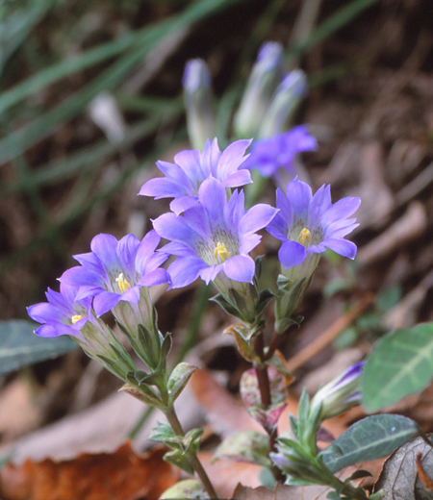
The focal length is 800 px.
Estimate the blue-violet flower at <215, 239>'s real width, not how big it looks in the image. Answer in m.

0.021

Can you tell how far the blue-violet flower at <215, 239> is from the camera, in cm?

18.0

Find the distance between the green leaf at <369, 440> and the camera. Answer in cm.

17.7

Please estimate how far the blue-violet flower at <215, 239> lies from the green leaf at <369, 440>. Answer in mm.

56

